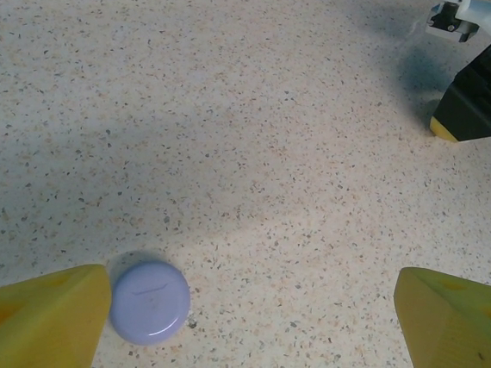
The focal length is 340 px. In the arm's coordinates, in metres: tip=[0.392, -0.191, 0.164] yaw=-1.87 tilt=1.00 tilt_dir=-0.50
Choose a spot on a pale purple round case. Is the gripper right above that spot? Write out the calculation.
Pale purple round case: pixel (148, 303)
Where the gripper would land: (186, 315)
Error right in the image ≈ -0.024 m
Error up in the image ≈ 0.005 m
Image right, in the arm's axes = (cos(yaw), sin(yaw)) = (cos(-1.87), sin(-1.87)) = (-0.295, -0.956)
Image up, in the arm's axes = (-sin(yaw), cos(yaw)) = (0.956, -0.295)
Move = error right × image right + error up × image up = -0.024 × (-0.295, -0.956) + 0.005 × (0.956, -0.295) = (0.012, 0.021) m
New position = tip + move = (0.392, -0.191) + (0.012, 0.021) = (0.404, -0.170) m
Distance to move = √(0.012² + 0.021²) = 0.024 m
Lined up (within 0.02 m)? 0.024 ≥ 0.02, so no
